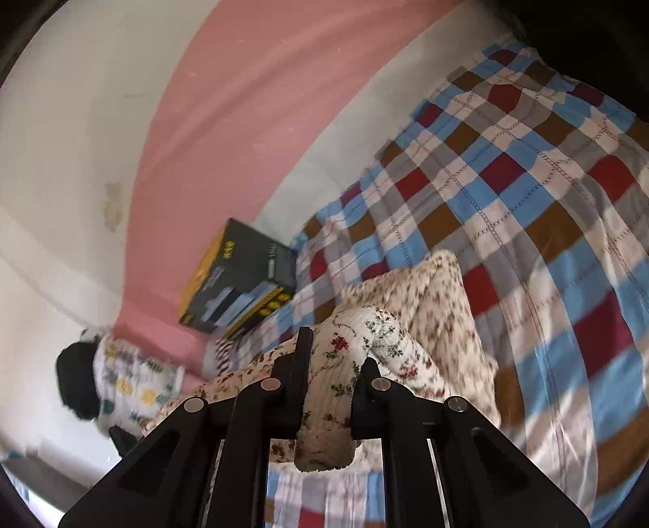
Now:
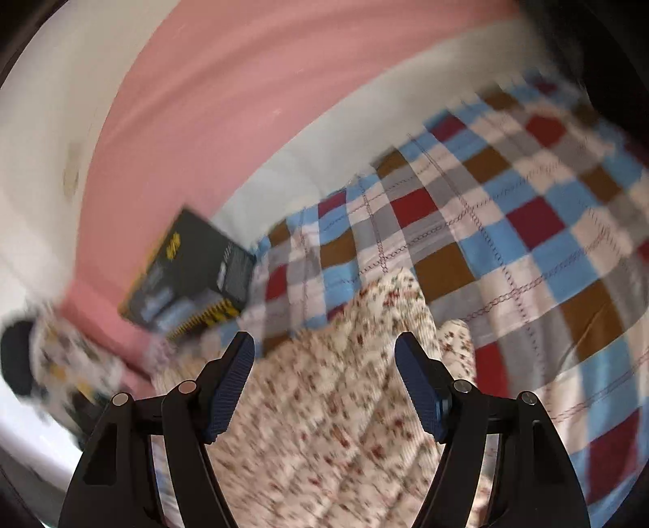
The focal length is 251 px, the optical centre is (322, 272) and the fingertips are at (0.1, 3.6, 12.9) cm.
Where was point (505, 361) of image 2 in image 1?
[489, 273]
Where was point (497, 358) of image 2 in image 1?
[484, 273]
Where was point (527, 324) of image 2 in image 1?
[502, 246]
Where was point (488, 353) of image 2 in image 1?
[476, 273]
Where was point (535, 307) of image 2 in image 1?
[506, 233]
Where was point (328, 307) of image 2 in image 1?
[361, 270]
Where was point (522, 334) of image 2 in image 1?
[500, 253]
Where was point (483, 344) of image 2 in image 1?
[471, 267]
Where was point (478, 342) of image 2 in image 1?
[468, 266]
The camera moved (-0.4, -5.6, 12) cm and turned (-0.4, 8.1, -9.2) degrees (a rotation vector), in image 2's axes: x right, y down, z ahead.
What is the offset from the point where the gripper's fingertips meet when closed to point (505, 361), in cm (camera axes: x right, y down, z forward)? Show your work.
In image 1: (489, 273)
Lens distortion: too large to triangulate
Depth by eye ≈ 19.0 cm
Right of the camera ≈ 18.3 cm
Down from the camera ≈ 8.8 cm
Offset = (right, down, depth) - fingertips = (18.3, 8.8, 19.0) - (0.1, 3.6, 12.9) = (18.2, 5.2, 6.1) cm
Between the fingers? no
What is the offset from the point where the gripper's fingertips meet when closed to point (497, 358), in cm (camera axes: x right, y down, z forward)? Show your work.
In image 1: (484, 273)
Lens distortion: too large to triangulate
Depth by eye ≈ 19.8 cm
Right of the camera ≈ 17.7 cm
Down from the camera ≈ 8.7 cm
Offset = (right, down, depth) - fingertips = (17.7, 8.7, 19.8) - (0.1, 3.6, 12.9) = (17.6, 5.1, 6.9) cm
Between the fingers? no
